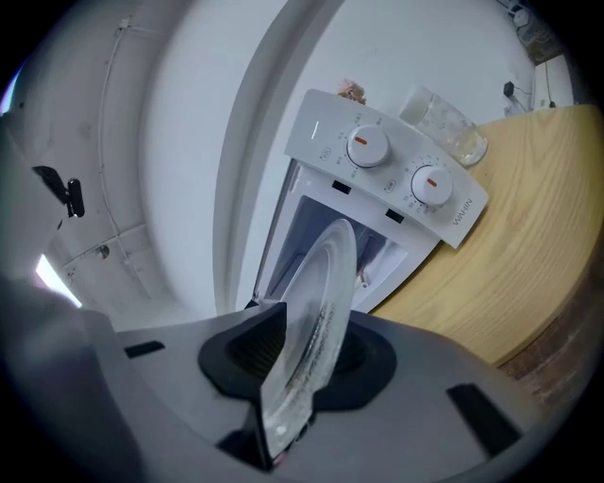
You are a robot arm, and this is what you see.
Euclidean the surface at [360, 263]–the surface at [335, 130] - 31.5 cm
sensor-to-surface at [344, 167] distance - 13.4 cm
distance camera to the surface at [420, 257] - 17.0 cm
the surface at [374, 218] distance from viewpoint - 17.4 cm
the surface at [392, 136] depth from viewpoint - 10.4 cm
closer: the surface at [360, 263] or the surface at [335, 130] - The surface at [335, 130]
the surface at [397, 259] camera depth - 19.6 cm
